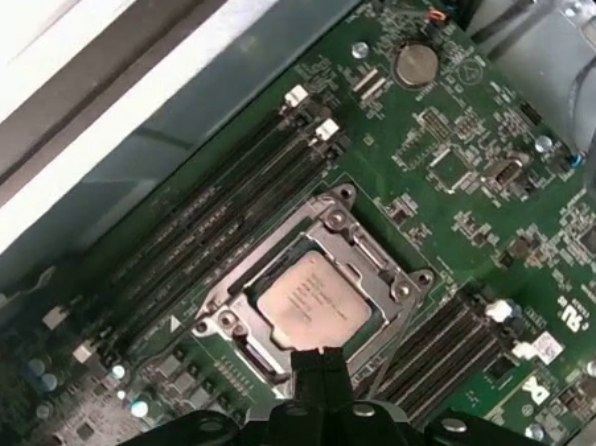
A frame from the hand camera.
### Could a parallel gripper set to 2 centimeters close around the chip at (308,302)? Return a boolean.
false

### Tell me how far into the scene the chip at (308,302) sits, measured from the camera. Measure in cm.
It's about 24.3 centimeters away.

